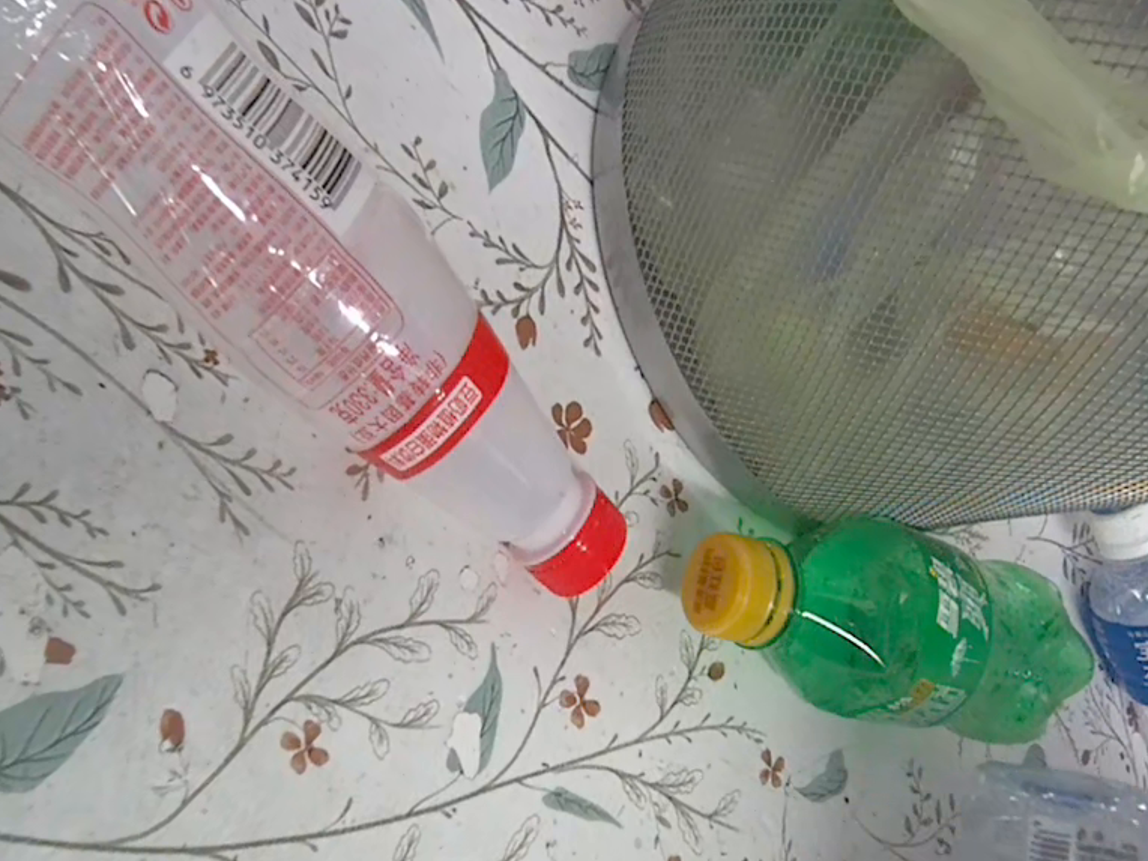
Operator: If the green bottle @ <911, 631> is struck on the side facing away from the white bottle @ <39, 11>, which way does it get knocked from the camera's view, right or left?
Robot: left
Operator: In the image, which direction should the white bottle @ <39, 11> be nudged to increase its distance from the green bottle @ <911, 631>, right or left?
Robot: left
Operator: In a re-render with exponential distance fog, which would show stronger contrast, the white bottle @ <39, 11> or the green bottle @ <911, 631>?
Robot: the white bottle
